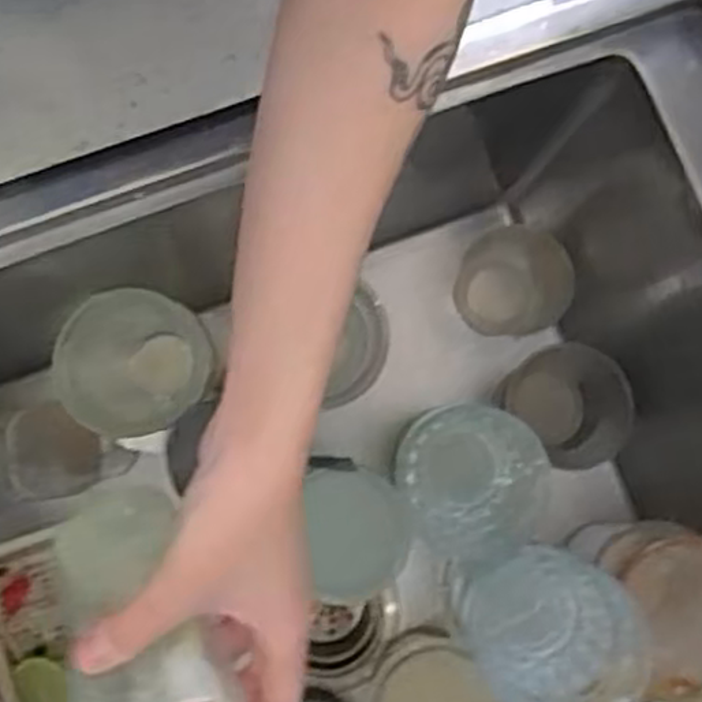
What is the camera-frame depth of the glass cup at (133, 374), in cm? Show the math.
Edges: (51, 366), (215, 366)
Real span across the view ≈ 11.1 cm
Apparent span = 215 − 51 = 164 px
Focal length ≈ 960 px
Distance from the camera = focal length × real span ÷ apparent span = 960 × 11.1 ÷ 164 = 65.0 cm
